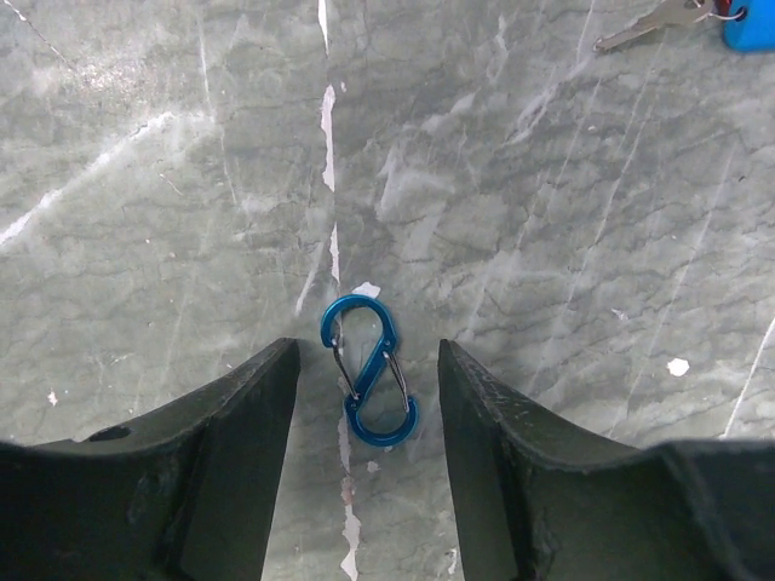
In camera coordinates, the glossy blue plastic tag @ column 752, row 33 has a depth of 14.2 cm.
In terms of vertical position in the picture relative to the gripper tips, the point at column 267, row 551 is further down.
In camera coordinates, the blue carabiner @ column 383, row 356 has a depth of 15.1 cm.
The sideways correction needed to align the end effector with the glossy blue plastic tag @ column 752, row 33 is 10.9 cm right.
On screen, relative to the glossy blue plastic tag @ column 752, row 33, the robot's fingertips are lower.
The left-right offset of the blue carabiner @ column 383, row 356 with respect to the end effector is 0.2 cm left.
